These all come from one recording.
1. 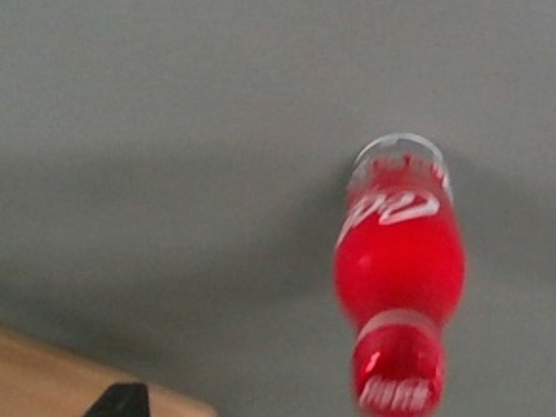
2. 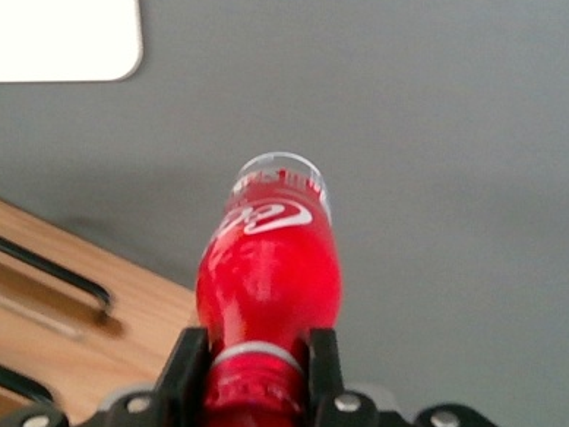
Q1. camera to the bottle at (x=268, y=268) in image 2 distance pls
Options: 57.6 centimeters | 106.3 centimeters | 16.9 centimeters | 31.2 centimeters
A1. 16.9 centimeters

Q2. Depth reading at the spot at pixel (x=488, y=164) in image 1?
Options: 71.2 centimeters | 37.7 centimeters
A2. 37.7 centimeters

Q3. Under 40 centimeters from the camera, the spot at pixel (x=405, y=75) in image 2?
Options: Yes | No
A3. No

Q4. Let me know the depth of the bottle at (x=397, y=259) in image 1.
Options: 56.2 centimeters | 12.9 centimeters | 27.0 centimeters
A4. 27.0 centimeters

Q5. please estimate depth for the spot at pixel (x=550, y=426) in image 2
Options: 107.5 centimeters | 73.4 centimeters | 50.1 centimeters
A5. 73.4 centimeters

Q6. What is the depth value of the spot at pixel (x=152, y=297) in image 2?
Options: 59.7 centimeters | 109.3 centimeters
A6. 59.7 centimeters

